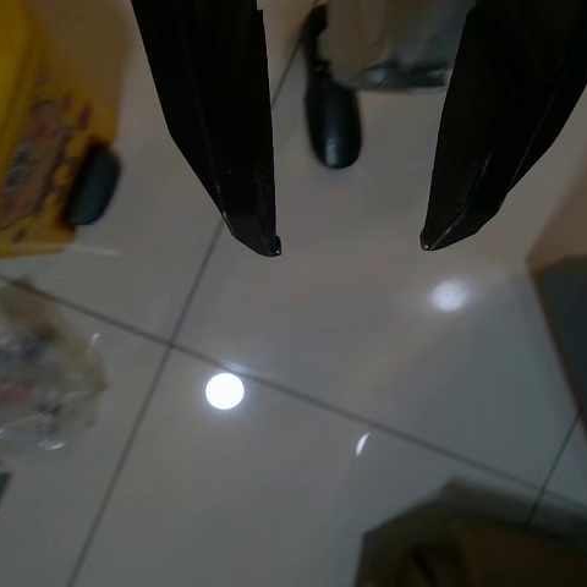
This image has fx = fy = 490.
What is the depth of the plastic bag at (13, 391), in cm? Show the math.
True span ≈ 20.9 cm
Edge pixels: (13, 287), (13, 456)
Apparent span = 456 - 287 = 169 px
Distance from the camera = focal length × true span / apparent span = 490 × 20.9 / 169 = 60.6 cm
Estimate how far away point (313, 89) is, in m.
0.57
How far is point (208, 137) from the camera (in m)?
0.07
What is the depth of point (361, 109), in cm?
62.2
